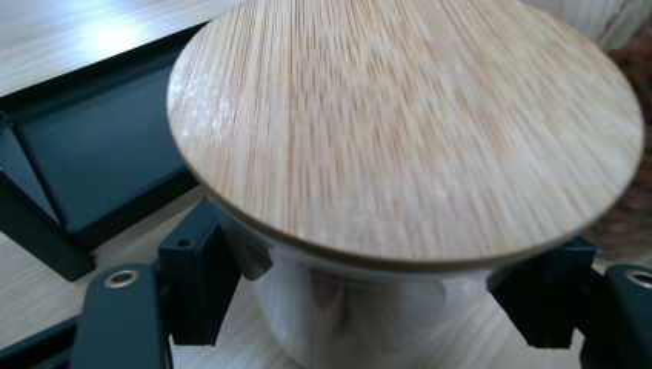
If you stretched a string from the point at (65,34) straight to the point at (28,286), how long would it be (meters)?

0.19 meters

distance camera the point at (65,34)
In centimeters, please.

23 centimeters

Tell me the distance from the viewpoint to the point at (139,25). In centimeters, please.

24 centimeters

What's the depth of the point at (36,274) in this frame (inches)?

5 inches

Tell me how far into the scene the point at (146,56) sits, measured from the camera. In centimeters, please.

18 centimeters

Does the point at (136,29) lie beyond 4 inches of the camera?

Yes

